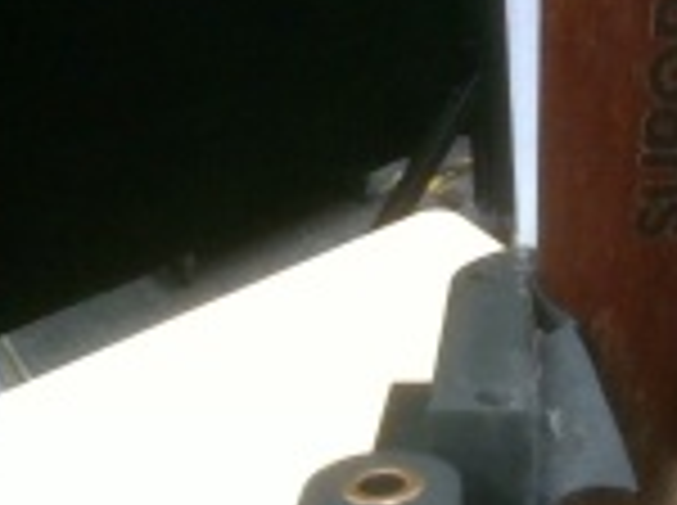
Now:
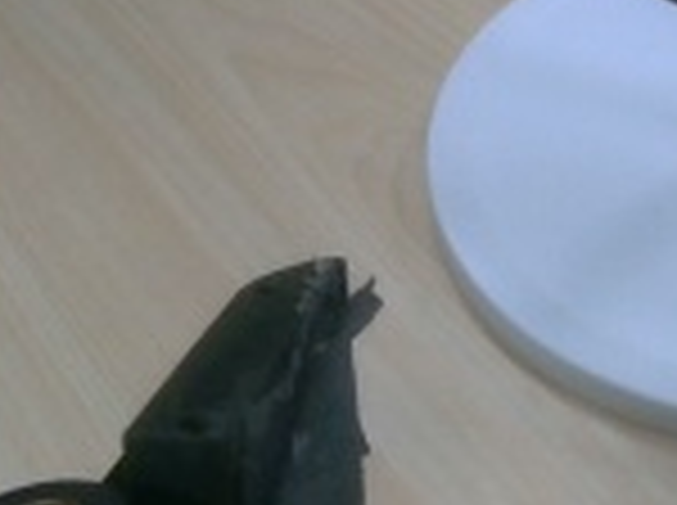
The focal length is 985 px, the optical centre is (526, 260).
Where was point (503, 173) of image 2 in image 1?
out of view
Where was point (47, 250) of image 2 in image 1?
out of view
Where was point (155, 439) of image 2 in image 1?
on the gripper
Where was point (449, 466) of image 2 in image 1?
out of view
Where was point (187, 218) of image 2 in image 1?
out of view
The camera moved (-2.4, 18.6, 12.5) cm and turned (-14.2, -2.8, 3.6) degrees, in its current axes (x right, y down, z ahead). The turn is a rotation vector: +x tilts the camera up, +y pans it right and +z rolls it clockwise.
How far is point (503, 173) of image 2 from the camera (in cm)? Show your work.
Match in image 1: out of view, so can't triangulate
Depth by eye ≈ 28.5 cm
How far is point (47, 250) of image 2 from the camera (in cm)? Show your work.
Match in image 1: out of view, so can't triangulate
Depth by eye ≈ 30.0 cm
